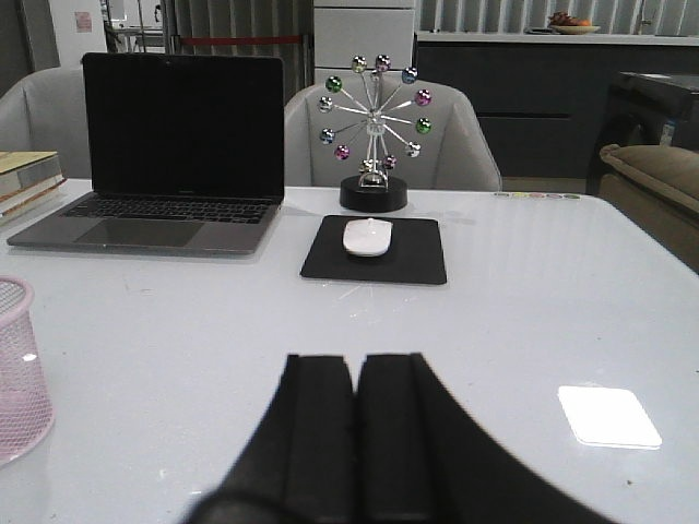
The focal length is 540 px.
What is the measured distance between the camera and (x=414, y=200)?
0.863 meters

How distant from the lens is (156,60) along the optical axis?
79.3 centimetres

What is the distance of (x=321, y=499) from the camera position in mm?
73

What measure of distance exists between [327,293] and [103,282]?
0.791 ft

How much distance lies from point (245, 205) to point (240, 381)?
0.406 metres

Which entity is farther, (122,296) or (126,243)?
(126,243)

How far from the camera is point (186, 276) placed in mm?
596

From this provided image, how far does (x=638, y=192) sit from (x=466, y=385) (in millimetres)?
1309

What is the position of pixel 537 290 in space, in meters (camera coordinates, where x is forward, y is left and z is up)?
(0.576, -0.205, -0.044)

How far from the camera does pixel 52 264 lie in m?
0.619

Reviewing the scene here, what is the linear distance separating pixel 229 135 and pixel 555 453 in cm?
62.9

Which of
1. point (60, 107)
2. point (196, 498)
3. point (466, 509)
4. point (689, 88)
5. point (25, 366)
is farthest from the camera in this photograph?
point (689, 88)

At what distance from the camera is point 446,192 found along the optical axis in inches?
35.54

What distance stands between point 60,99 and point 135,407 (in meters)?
1.025

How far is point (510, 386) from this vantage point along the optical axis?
1.393 ft

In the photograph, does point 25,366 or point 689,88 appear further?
point 689,88

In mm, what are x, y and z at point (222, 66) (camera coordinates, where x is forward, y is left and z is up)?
(789, 181, 267)

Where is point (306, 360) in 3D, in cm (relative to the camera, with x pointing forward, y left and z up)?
(11.1, 0.8, -2.3)

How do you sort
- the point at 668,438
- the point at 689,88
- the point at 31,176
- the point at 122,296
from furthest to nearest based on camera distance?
the point at 689,88 → the point at 31,176 → the point at 122,296 → the point at 668,438

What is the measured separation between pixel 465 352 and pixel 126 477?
0.914 ft

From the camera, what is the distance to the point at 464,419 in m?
0.090

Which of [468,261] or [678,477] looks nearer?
[678,477]

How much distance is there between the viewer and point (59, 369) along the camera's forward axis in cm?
43.8
